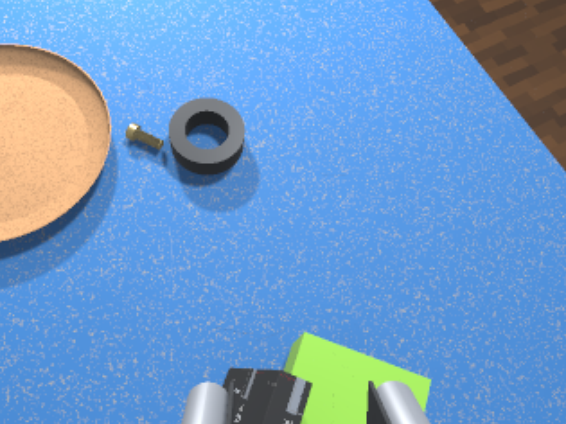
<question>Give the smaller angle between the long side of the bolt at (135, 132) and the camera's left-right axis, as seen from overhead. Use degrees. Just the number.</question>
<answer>25</answer>
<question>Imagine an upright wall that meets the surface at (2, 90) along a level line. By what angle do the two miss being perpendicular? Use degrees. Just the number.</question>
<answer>0</answer>
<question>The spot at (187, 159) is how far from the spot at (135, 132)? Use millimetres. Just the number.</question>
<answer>48</answer>
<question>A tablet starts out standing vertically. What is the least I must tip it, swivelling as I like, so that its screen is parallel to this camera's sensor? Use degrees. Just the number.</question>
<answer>67</answer>
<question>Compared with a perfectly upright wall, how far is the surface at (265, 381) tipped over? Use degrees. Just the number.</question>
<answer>17</answer>
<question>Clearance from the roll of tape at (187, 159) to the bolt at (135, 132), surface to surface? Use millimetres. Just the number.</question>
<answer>5</answer>
